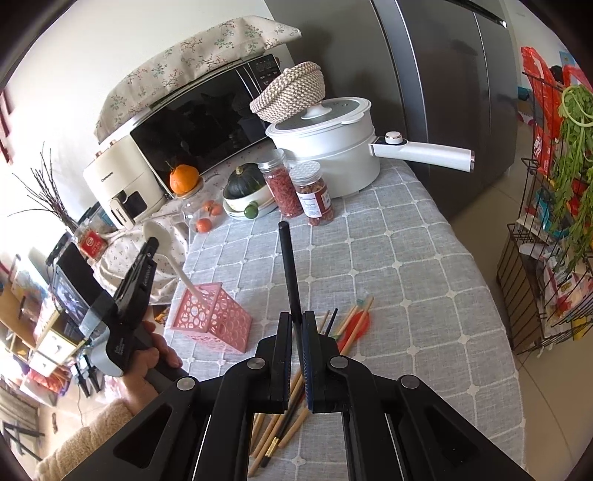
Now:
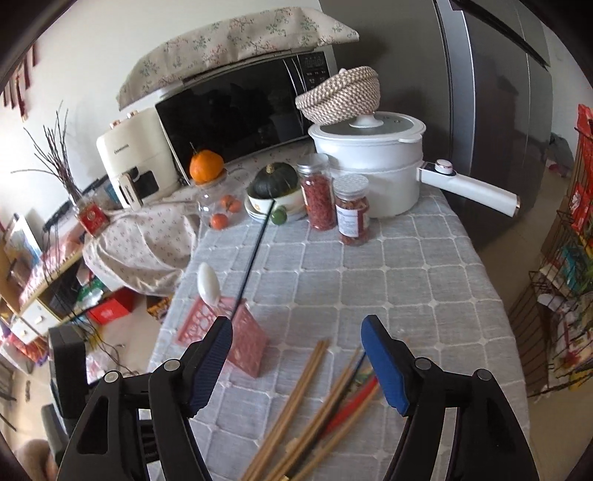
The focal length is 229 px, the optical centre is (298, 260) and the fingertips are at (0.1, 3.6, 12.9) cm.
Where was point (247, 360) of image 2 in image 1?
[233, 336]
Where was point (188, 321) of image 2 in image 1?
[179, 310]
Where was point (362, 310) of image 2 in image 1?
[330, 281]
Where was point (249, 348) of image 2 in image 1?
[234, 328]
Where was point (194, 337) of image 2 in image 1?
[186, 323]
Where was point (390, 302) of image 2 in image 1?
[355, 269]
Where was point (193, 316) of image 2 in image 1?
[184, 306]
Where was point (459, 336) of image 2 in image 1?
[425, 292]
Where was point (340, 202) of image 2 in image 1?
[299, 188]
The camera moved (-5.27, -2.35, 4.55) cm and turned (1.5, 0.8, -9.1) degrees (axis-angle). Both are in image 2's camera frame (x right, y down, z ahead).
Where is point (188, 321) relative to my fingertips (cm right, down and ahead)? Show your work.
In image 1: (179, 310)
Lens distortion: too large to triangulate
Depth ~ 25.0 cm
Right of the camera ~ -13.4 cm
Down from the camera ~ 7.5 cm
Offset = (right, down, depth) - fingertips = (-13.4, 7.5, 25.0) - (0.1, 3.6, 12.9) = (-13.5, 3.9, 12.1) cm
Between the fingers? no
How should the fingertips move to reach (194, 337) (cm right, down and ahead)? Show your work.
In image 1: (186, 323)
Lens distortion: too large to triangulate
Depth ~ 25.5 cm
Right of the camera ~ -13.1 cm
Down from the camera ~ 9.7 cm
Offset = (right, down, depth) - fingertips = (-13.1, 9.7, 25.5) - (0.1, 3.6, 12.9) = (-13.2, 6.1, 12.6) cm
Between the fingers? no
